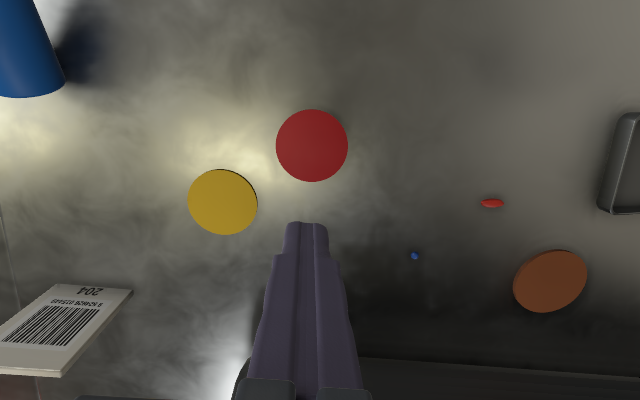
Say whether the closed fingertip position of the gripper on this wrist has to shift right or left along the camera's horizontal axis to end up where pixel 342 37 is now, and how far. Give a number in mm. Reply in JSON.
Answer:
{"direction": "right", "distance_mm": 29}

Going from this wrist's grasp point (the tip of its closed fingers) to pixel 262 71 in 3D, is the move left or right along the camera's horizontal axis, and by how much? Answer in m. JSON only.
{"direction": "left", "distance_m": 0.049}

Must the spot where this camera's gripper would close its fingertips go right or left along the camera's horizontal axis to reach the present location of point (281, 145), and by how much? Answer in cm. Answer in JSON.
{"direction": "left", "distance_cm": 3.2}

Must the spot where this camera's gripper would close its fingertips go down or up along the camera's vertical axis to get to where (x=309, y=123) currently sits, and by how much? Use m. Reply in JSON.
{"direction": "up", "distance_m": 0.097}

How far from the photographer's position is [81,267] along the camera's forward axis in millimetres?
371

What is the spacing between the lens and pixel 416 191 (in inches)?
13.93

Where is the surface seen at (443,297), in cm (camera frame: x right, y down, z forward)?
(15.9, 12.5, 40.2)

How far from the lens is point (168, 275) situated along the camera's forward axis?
14.91 inches

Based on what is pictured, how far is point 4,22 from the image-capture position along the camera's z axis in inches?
9.16

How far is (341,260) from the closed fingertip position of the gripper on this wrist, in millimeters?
222

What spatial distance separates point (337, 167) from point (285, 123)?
7.1 cm

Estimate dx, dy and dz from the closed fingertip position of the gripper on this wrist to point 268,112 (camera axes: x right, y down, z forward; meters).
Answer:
(-0.045, -0.109, 0.154)

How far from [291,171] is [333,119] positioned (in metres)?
0.07

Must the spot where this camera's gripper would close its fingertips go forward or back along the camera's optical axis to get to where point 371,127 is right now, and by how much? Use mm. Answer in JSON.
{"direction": "forward", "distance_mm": 162}

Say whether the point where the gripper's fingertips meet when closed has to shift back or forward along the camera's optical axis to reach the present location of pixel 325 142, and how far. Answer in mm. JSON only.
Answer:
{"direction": "forward", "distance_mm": 158}

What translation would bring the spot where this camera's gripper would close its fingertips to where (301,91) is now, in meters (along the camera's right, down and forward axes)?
(-0.011, -0.129, 0.148)

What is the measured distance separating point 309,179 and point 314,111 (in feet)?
0.23

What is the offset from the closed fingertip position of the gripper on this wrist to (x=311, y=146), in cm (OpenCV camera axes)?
(-0.1, -7.5, 15.9)

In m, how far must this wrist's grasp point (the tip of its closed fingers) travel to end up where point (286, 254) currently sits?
0.04

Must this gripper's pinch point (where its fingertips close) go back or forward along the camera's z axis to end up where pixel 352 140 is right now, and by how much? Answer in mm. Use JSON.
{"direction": "forward", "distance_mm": 166}
